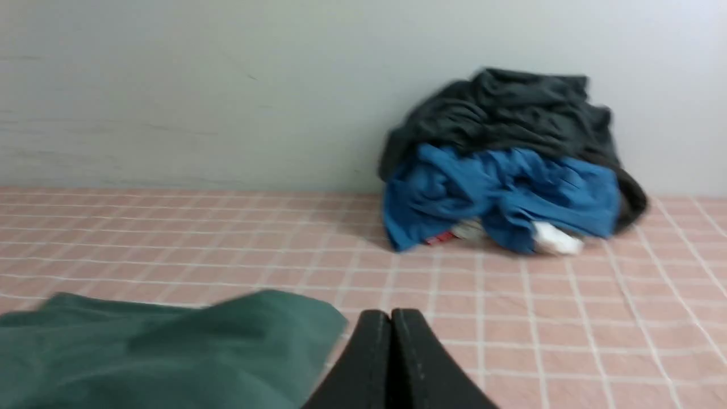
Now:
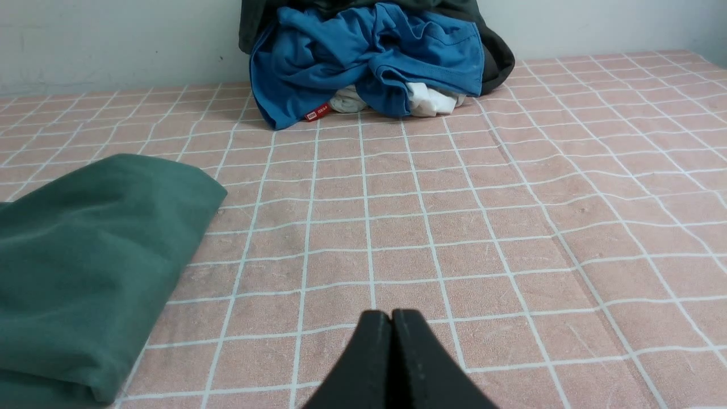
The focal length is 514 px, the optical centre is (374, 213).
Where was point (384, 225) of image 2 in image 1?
[499, 384]
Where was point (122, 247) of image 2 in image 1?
[258, 388]
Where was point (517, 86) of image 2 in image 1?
[649, 228]
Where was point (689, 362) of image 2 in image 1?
out of view
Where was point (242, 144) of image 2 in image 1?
[365, 264]
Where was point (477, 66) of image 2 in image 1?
[610, 212]
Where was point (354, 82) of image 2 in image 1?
[480, 214]
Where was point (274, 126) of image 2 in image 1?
[396, 248]
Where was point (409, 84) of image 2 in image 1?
[535, 223]
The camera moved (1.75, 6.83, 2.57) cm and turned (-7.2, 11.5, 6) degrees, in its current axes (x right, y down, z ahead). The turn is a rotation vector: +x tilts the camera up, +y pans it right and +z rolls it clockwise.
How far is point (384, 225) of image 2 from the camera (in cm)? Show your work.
Match in image 1: (499, 384)
Lens distortion: small
With the camera's turn undone = (499, 384) rotated by (7.2, -11.5, -6) degrees = (404, 303)
Parallax in y = 303 - 225 = 78 px
Pixels from centre = 303 - 213 = 90 px
Depth = (focal length * move down - pixels from centre * move ahead) / parallax = (514 * 6.83 - 90 * 2.57) / 78 = (3510.62 - 231.3) / 78 = 3279.32 / 78 = 42.0 cm
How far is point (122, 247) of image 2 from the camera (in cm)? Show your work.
Match in image 1: (258, 388)
Lens distortion: small
With the camera's turn undone = (258, 388) rotated by (7.2, -11.5, -6) degrees = (166, 344)
Parallax in y = 344 - 247 = 97 px
Pixels from centre = 344 - 213 = 131 px
Depth = (focal length * move down - pixels from centre * move ahead) / parallax = (514 * 6.83 - 131 * 2.57) / 97 = (3510.62 - 336.67) / 97 = 3173.95 / 97 = 32.7 cm
